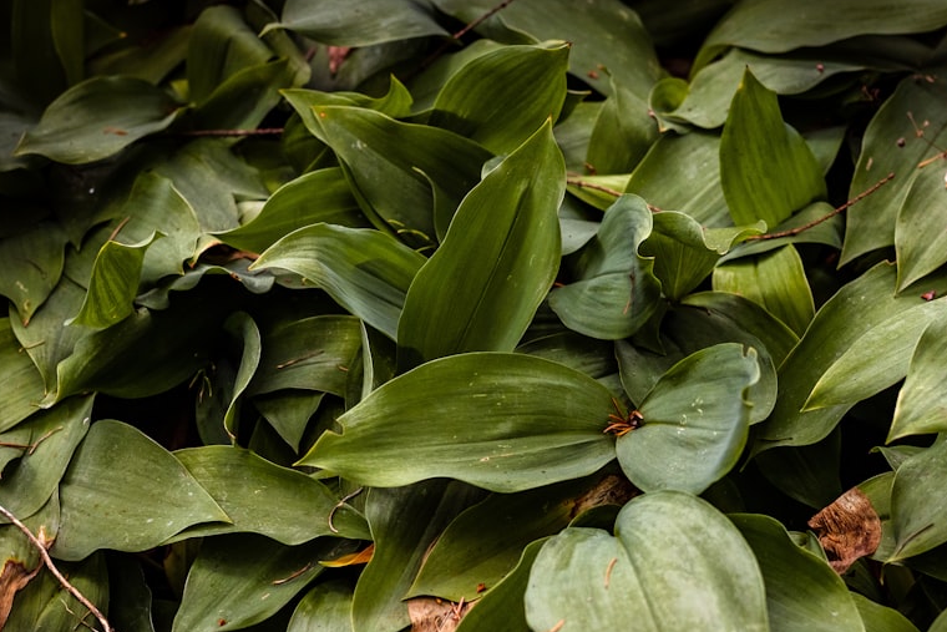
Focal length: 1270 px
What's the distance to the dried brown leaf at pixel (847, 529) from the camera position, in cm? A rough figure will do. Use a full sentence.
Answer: The depth of the dried brown leaf at pixel (847, 529) is 54 centimetres.
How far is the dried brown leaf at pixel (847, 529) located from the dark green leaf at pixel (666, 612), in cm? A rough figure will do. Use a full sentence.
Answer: The straight-line distance between the dried brown leaf at pixel (847, 529) and the dark green leaf at pixel (666, 612) is 12 centimetres.
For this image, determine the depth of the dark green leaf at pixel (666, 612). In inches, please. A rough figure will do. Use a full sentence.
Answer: The dark green leaf at pixel (666, 612) has a depth from the camera of 18 inches.
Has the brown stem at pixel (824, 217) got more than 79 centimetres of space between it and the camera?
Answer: no
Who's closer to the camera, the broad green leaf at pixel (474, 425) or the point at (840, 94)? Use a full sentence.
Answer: In the comparison between the broad green leaf at pixel (474, 425) and the point at (840, 94), the closer to the camera is the broad green leaf at pixel (474, 425).
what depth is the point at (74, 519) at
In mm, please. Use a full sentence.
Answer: The camera is separated from the point at (74, 519) by 575 millimetres.
